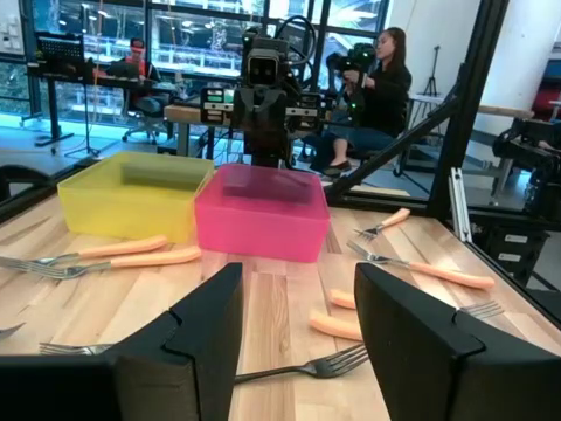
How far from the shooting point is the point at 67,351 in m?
0.310

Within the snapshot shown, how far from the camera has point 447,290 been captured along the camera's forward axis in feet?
1.648

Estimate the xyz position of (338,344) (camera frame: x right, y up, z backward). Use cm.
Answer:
(5.6, -13.0, -36.9)

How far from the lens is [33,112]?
4.291 metres

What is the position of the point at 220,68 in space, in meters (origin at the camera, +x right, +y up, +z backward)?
(-0.683, 1.600, -4.247)

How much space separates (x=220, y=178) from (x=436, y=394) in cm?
63.2

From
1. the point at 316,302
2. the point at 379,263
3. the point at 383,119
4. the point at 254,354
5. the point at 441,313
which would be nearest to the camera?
the point at 441,313

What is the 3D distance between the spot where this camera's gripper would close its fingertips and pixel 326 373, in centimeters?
25.2

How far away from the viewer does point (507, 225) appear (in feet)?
2.603

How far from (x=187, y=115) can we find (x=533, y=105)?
4.004 meters

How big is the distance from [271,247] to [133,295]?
0.602ft

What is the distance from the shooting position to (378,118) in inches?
101.45

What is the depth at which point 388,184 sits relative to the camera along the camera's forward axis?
12.576 ft

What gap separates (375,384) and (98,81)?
401.5 centimetres

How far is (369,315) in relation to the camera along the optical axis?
3.68 inches

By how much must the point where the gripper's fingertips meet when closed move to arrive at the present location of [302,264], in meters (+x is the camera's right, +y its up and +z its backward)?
(0.023, -0.053, -0.402)

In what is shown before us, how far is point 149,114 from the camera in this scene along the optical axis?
13.448ft

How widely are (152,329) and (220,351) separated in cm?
1.5

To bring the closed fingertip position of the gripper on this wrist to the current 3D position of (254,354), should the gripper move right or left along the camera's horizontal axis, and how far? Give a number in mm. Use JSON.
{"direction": "left", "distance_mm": 29}

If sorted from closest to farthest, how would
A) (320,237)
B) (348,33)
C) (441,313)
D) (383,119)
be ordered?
(441,313)
(320,237)
(383,119)
(348,33)

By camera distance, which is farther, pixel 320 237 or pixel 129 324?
pixel 320 237

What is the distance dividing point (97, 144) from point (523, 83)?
14.740ft

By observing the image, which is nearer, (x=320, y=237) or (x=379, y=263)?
(x=320, y=237)

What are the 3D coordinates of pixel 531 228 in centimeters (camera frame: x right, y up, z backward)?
(51.6, -3.8, -79.6)

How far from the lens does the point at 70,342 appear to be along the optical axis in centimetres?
32.1

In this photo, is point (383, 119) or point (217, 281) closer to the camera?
point (217, 281)

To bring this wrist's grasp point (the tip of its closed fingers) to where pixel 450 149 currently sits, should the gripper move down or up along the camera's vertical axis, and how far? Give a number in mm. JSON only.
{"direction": "up", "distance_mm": 139}
